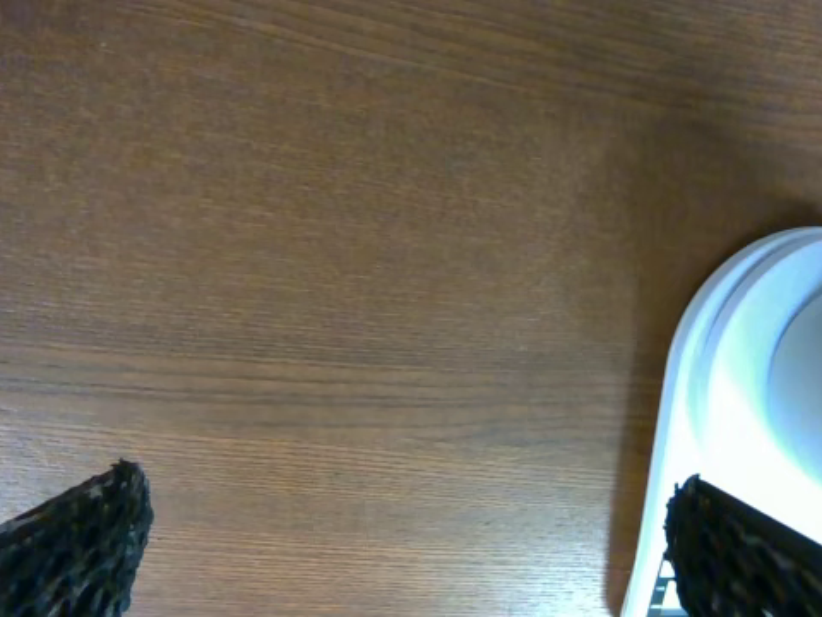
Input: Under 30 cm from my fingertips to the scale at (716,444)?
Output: yes
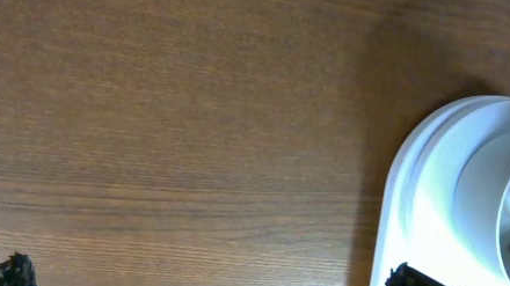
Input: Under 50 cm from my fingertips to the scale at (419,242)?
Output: yes
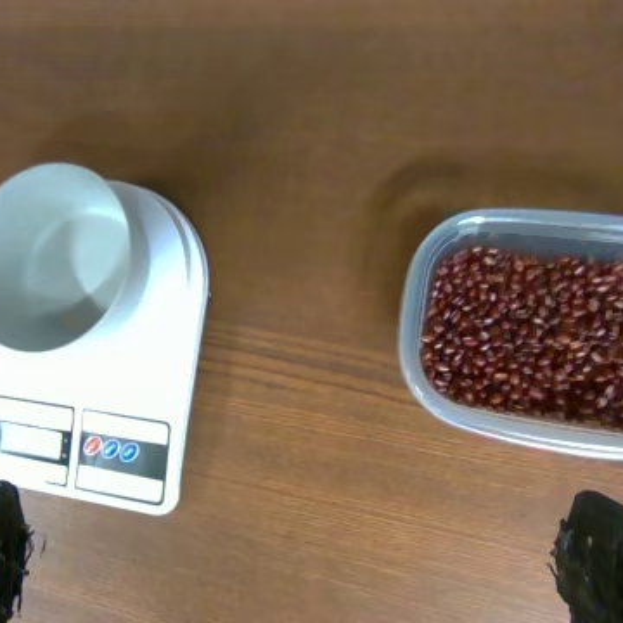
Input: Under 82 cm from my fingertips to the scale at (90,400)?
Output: yes
